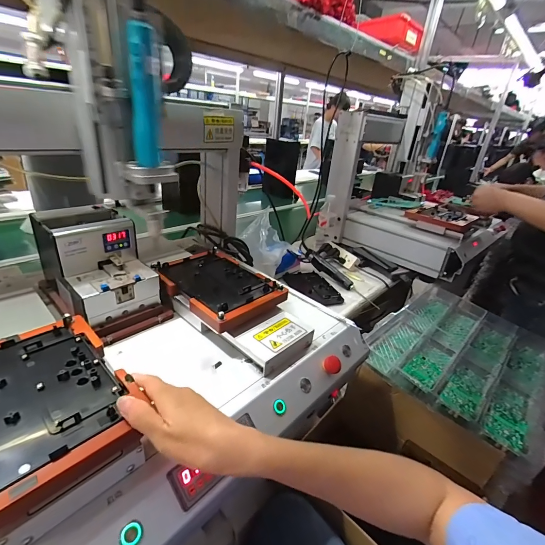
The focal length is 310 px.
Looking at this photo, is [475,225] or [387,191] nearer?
[475,225]

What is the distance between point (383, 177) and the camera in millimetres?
1336

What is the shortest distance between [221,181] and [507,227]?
3.548ft

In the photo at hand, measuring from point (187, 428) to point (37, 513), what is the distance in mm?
140

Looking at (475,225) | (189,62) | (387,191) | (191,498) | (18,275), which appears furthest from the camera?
(387,191)

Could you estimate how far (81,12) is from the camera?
1.217ft

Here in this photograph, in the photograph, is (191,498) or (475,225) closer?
(191,498)

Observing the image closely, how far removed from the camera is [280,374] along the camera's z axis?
18.56 inches

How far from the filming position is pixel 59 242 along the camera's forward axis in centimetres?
47.5

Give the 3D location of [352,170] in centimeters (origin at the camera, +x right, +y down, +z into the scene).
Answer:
(28.2, -35.7, 110.2)

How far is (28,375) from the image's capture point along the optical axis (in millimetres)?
349

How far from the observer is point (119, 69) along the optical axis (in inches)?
16.10

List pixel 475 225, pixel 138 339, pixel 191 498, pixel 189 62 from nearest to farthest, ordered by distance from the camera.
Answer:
pixel 191 498
pixel 138 339
pixel 189 62
pixel 475 225

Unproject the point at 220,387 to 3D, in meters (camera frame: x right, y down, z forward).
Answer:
(-0.073, 0.161, 0.437)

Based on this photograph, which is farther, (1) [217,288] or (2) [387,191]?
(2) [387,191]

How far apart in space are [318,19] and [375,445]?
1.172 m

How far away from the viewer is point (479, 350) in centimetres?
80.4

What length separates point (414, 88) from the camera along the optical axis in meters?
1.131

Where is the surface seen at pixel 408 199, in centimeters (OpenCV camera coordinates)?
(53.6, -28.6, 123.7)

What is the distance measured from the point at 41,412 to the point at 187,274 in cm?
30.7

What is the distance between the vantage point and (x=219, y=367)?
0.473 m

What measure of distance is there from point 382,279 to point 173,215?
1.033m

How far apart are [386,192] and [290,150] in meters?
0.768
